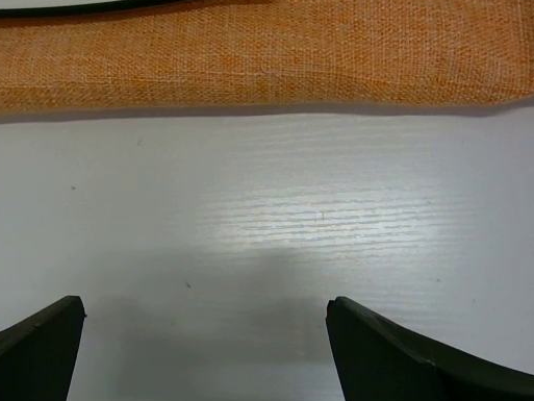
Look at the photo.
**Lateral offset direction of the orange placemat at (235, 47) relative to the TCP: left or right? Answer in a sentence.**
That's right.

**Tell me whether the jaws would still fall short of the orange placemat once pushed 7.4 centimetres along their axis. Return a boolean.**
true

